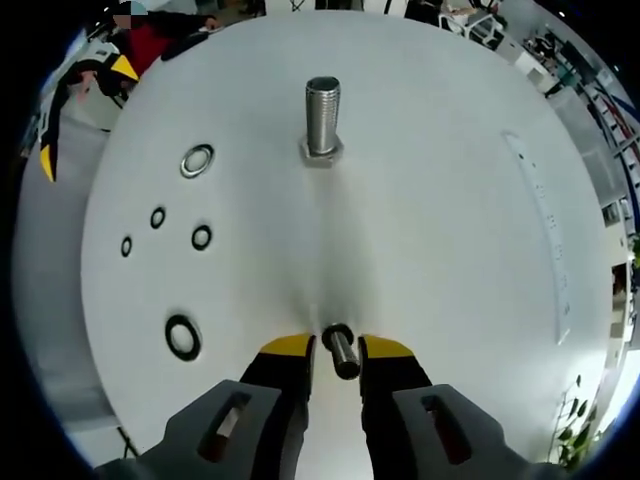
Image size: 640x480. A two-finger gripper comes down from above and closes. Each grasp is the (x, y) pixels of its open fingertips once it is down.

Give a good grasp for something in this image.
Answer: [[289, 122], [355, 125]]

